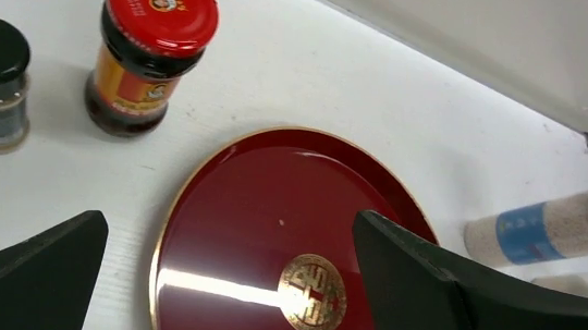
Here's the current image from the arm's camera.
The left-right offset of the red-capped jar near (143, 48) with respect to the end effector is 5.0 cm left.
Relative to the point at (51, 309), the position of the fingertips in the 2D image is higher.
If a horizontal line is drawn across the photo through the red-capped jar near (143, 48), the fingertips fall below it.
